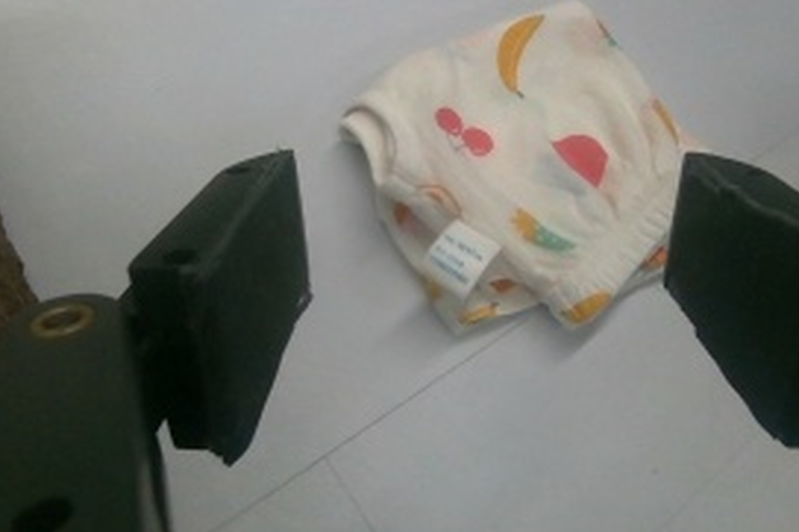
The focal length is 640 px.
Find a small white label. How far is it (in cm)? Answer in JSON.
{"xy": [462, 251], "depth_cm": 23.2}
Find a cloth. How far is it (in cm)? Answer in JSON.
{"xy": [515, 130], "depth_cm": 29.8}
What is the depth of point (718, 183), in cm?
10.0
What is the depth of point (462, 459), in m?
0.231
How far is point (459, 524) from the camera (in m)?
0.221
